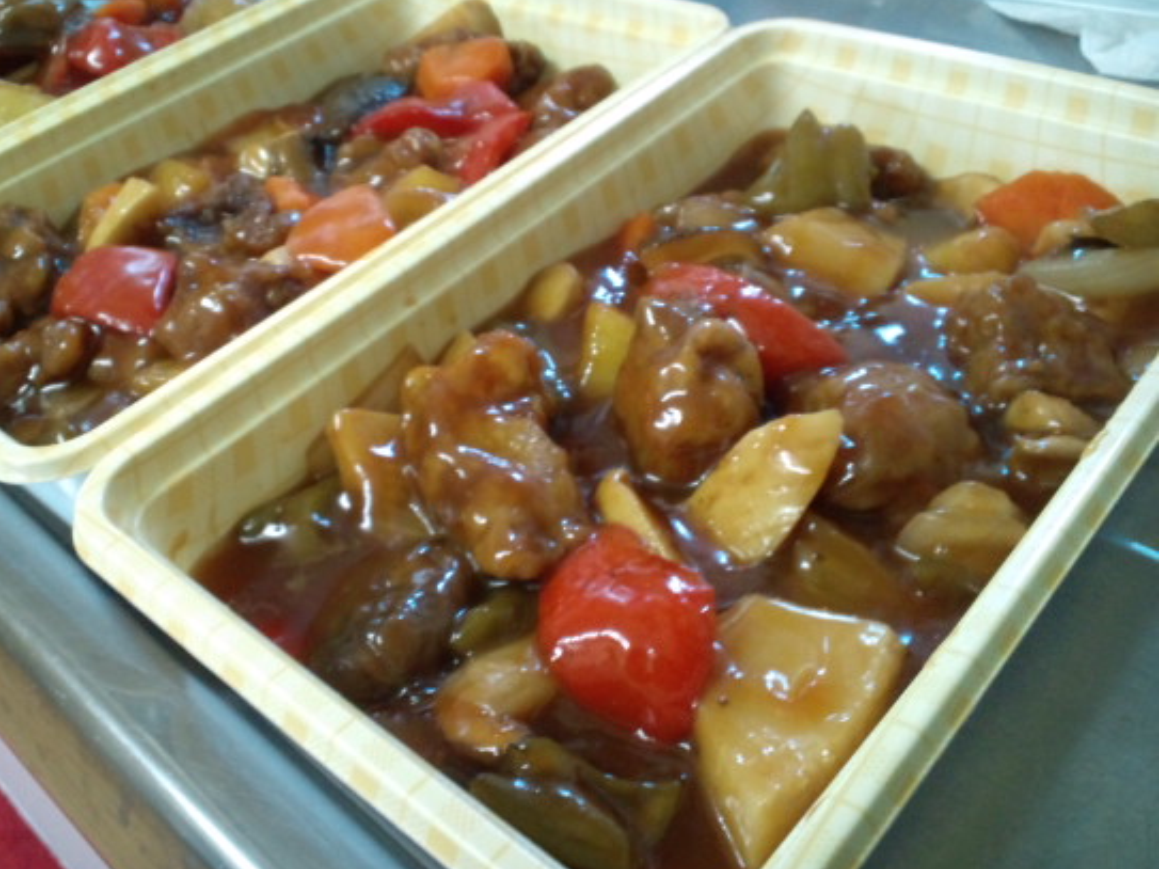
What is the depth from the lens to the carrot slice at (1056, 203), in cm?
23.6
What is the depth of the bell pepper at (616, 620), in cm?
16.5
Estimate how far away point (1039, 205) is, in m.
0.229
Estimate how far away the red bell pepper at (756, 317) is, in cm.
22.1
